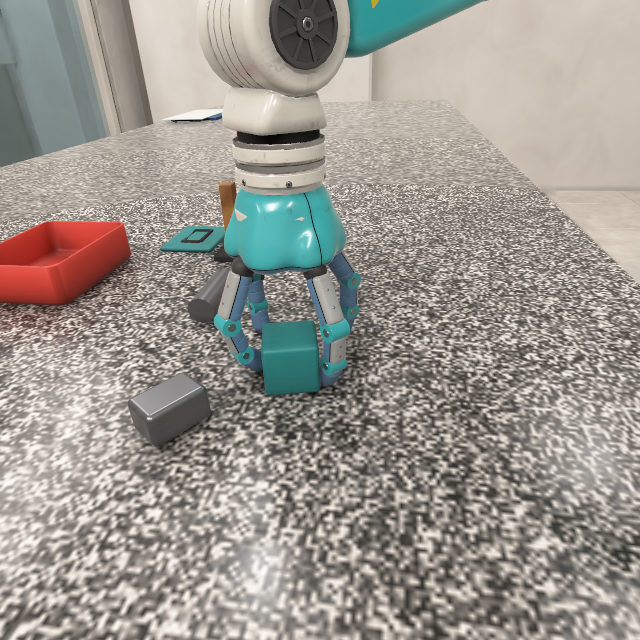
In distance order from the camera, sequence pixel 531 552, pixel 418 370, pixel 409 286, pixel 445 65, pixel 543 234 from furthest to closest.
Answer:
pixel 445 65 > pixel 543 234 > pixel 409 286 > pixel 418 370 > pixel 531 552

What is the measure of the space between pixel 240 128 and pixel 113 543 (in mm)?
238

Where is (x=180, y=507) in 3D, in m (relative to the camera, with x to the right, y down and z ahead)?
(-0.077, 0.103, 0.250)

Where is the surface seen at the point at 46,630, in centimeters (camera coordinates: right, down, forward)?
(-11.9, 13.5, 19.8)

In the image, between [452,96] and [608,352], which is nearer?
[608,352]

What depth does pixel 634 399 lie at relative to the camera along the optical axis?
31.4cm

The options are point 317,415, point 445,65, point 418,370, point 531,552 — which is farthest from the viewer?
point 445,65

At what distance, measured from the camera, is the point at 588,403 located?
31.2 cm

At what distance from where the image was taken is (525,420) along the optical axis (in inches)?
11.81

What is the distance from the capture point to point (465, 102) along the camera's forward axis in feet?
12.205

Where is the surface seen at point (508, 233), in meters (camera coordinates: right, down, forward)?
(0.251, -0.115, 0.606)

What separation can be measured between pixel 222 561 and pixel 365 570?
0.070 metres

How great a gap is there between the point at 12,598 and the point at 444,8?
1.317ft

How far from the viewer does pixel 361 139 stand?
4.345 feet

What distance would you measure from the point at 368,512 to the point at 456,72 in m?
4.107

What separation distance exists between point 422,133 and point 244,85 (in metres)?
1.246

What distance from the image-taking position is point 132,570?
0.220 meters

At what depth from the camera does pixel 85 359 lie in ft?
1.245

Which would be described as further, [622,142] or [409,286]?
[622,142]

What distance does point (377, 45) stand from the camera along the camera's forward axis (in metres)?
0.273

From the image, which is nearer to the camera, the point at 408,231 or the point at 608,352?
the point at 608,352

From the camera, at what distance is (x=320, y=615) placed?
0.199 metres

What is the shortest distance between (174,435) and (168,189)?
699 mm
